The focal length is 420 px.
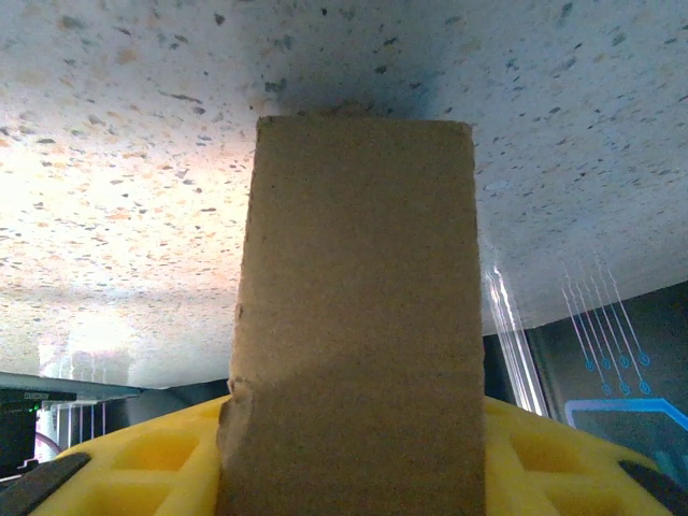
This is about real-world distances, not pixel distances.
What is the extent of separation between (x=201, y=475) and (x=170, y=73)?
0.216 feet

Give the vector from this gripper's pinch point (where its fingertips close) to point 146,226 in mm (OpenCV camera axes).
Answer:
(-61, -44, 33)

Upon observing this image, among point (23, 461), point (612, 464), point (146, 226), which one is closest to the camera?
point (612, 464)

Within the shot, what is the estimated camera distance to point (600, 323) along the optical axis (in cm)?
65.3

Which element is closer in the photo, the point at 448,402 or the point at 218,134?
the point at 448,402

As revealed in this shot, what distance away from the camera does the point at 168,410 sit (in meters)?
0.75

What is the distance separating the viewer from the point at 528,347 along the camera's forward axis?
841mm

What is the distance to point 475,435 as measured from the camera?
6.6cm

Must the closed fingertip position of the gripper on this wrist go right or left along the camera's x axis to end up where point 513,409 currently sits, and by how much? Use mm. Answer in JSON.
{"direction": "right", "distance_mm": 31}

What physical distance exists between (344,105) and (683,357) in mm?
636

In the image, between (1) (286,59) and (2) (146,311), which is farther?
(2) (146,311)

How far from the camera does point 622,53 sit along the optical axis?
0.09m

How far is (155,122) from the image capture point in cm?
8.4

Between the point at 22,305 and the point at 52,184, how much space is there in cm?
11.0

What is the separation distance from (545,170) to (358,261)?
9.7 cm

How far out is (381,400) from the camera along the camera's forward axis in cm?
6.6

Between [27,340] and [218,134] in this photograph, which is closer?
[218,134]

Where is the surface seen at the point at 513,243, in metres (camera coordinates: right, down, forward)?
(0.087, -0.007, 0.214)

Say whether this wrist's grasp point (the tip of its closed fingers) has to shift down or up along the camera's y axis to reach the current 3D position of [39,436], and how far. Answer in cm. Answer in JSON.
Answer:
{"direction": "down", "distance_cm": 16.0}

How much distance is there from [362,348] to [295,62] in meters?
0.05

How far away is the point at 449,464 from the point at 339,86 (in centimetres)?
7.1

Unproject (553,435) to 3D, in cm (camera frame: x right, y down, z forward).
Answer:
(3.5, 3.0, 6.9)

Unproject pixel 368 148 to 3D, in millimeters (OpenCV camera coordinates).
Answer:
(4, -20, 76)

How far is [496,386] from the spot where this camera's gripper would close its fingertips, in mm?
844

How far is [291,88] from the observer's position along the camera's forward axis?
81 mm

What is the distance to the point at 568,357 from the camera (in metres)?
0.73

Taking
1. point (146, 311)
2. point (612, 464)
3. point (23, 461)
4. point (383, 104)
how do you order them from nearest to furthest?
1. point (612, 464)
2. point (383, 104)
3. point (146, 311)
4. point (23, 461)
